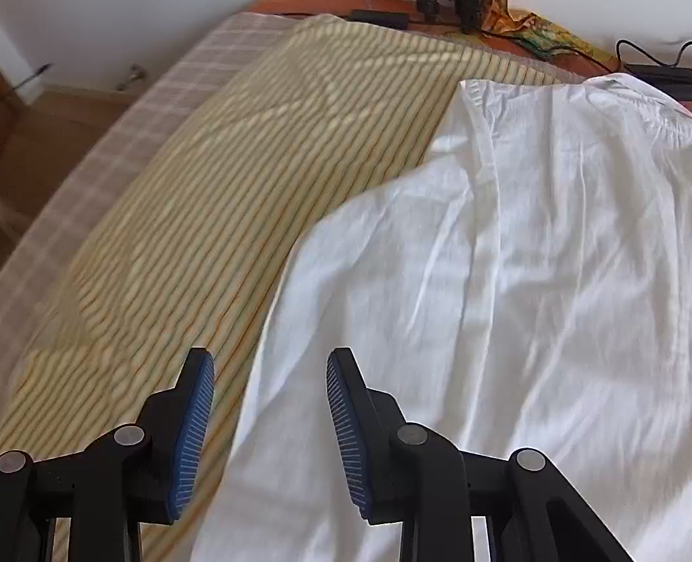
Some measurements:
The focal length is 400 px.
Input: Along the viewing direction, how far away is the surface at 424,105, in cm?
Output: about 28.2 cm
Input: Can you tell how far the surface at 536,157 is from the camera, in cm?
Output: about 24.2 cm
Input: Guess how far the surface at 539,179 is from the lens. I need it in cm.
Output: about 23.4 cm
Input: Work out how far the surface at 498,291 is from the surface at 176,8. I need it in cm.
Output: about 59.4 cm
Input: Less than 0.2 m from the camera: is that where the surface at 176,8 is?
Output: no
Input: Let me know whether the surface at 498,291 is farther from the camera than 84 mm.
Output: yes
